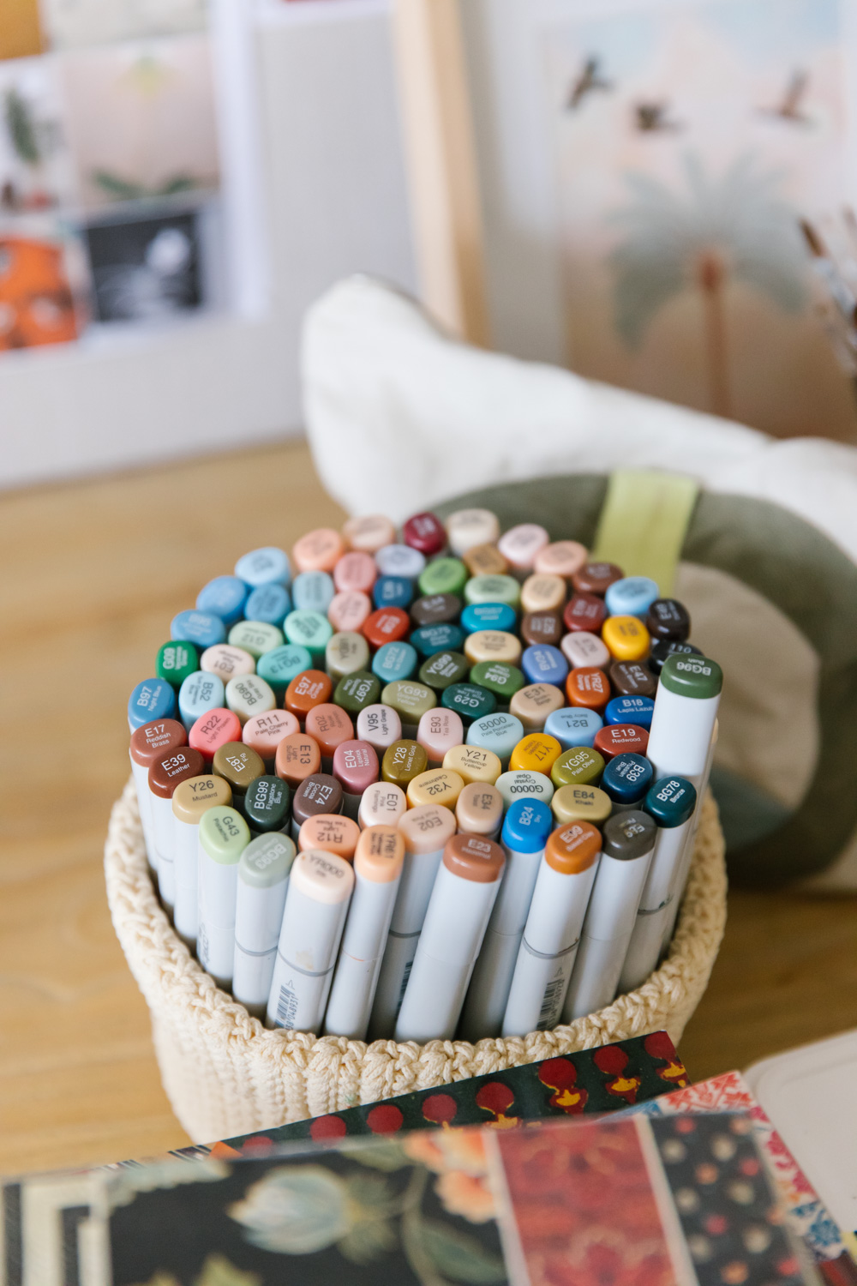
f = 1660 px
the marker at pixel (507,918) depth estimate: 47.3 centimetres
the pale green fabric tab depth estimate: 61.0 centimetres
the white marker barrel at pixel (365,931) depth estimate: 46.0 centimetres
